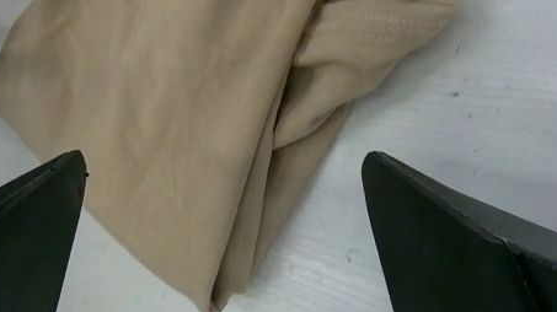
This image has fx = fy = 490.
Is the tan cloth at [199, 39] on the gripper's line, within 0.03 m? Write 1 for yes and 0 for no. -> 0
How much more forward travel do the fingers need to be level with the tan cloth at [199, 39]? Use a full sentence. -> Along where the gripper points, the separation between its tips and the tan cloth at [199, 39] is 10.8 cm.
